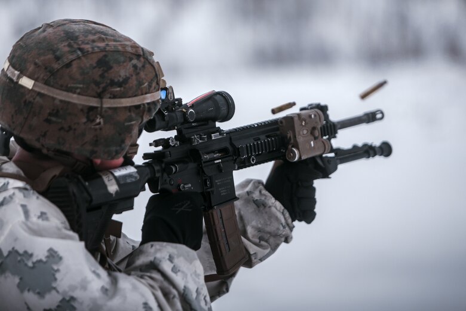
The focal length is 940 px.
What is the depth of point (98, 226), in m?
1.18
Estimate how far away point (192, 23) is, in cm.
203.8
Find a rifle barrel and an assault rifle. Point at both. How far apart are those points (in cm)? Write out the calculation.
Rifle barrel: at (360, 119), depth ≈ 169.4 cm
Assault rifle: at (208, 165), depth ≈ 141.5 cm
Difference in the image plane ≈ 27.8 cm
Depth difference = 169.4 - 141.5 = 27.9 cm
Total distance = √(difference in the image plane² + depth difference²) = √(27.8² + 27.9²) = 39.4 cm
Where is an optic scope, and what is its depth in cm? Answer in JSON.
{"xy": [190, 110], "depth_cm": 137.4}
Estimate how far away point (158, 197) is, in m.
1.32
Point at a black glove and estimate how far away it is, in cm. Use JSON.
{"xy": [174, 219], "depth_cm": 124.7}
